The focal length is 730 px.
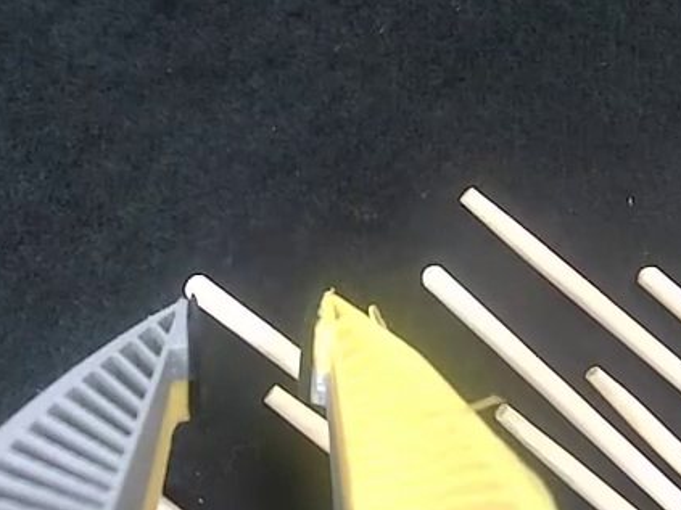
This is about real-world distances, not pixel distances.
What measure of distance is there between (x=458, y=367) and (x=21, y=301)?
9.8 cm

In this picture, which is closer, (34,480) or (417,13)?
(34,480)

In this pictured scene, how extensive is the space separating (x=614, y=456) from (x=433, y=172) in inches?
3.02

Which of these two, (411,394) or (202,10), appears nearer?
(411,394)

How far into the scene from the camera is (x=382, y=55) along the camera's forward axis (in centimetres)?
18.0

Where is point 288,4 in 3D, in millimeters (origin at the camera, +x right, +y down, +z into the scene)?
(-13, -62, 177)

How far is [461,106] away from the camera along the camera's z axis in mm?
183

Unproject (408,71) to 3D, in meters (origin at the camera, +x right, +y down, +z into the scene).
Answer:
(0.017, -0.045, 0.181)

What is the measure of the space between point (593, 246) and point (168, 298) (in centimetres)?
10.3

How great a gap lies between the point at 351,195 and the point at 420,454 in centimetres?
8.6

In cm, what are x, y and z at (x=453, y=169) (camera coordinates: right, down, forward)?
(2.7, -2.1, 18.0)

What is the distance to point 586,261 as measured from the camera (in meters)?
0.184

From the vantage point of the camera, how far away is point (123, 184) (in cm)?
16.1

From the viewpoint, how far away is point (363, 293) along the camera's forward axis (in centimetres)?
17.0

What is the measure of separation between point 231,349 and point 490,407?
61 mm

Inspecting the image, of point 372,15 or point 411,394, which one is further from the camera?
point 372,15

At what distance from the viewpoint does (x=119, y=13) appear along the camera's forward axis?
0.167 metres

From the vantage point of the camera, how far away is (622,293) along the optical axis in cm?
18.5

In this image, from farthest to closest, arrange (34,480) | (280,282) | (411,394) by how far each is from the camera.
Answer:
(280,282) > (411,394) > (34,480)

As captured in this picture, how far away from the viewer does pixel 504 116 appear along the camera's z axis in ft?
0.607

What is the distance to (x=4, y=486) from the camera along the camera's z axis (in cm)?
8.4

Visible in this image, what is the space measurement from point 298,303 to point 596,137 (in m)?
0.087

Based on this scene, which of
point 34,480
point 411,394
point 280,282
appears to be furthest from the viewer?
point 280,282
